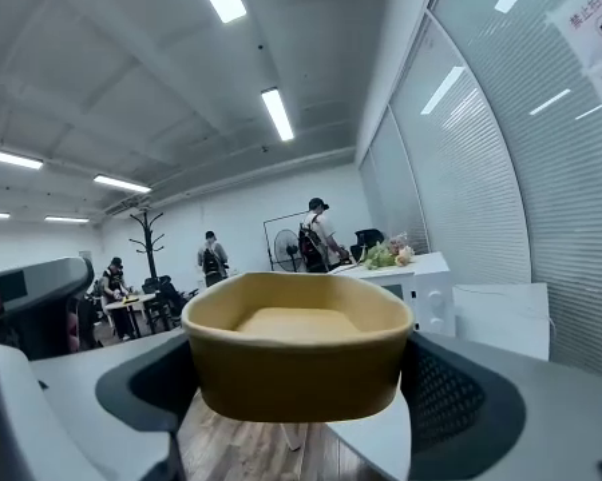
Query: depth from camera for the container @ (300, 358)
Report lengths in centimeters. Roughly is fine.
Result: Maybe 8 centimeters.
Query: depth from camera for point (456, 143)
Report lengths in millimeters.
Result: It's about 1177 millimeters away.
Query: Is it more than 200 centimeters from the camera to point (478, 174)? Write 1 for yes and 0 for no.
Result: 0
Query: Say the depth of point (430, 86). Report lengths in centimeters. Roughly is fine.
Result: Roughly 119 centimeters from the viewpoint.
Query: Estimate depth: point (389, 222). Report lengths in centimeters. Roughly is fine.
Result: I'd say 327 centimeters.
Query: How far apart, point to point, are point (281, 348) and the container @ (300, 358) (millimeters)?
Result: roughly 9 millimeters
